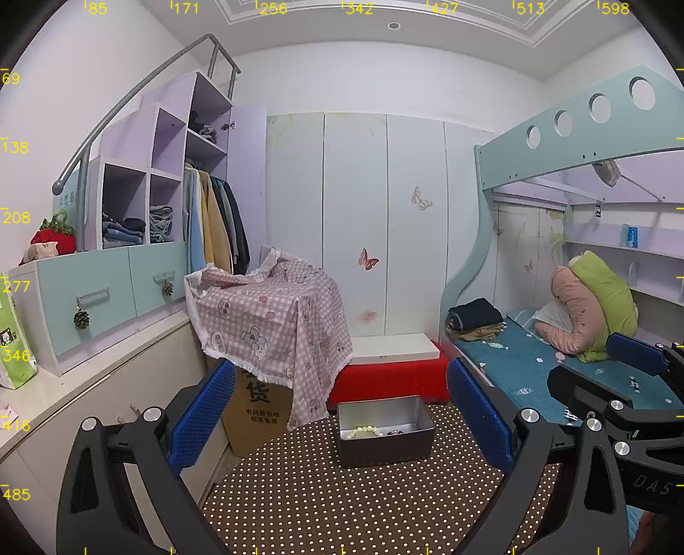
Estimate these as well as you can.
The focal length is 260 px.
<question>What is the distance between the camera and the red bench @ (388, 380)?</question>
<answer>140cm</answer>
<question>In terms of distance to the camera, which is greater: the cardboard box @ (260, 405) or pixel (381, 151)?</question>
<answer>Pixel (381, 151)</answer>
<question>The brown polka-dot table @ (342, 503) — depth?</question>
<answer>27cm</answer>
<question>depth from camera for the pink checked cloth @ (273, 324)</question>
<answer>89cm</answer>
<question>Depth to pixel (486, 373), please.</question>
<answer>108cm</answer>
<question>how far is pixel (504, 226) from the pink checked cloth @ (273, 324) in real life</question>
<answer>164cm</answer>
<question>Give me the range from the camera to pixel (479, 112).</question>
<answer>145cm</answer>
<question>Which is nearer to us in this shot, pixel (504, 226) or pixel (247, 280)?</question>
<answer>Pixel (247, 280)</answer>
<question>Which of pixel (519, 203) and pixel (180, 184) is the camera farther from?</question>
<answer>Pixel (519, 203)</answer>
